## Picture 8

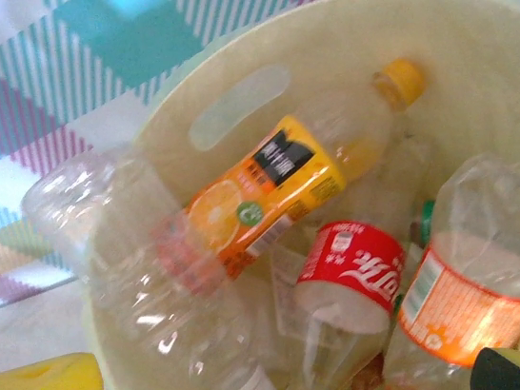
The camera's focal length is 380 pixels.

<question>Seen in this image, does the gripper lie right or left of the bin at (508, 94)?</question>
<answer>left</answer>
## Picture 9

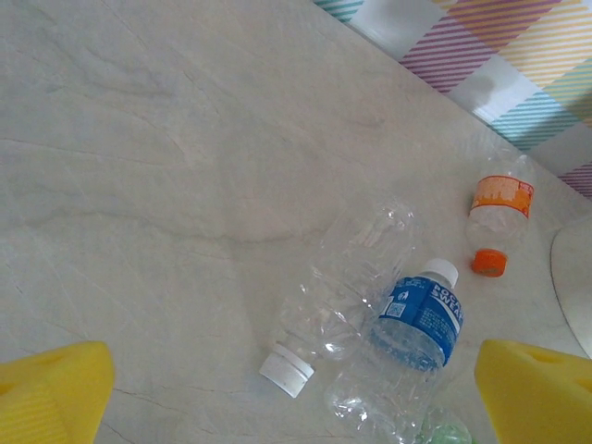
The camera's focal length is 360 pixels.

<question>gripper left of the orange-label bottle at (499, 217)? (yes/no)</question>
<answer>yes</answer>
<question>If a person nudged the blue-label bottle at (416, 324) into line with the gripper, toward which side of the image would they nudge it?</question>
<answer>left</answer>
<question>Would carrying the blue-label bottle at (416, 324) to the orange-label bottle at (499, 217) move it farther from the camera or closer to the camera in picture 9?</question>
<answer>farther</answer>
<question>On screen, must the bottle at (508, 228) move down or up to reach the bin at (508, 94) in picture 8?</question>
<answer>up</answer>
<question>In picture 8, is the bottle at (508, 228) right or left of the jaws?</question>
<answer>right</answer>
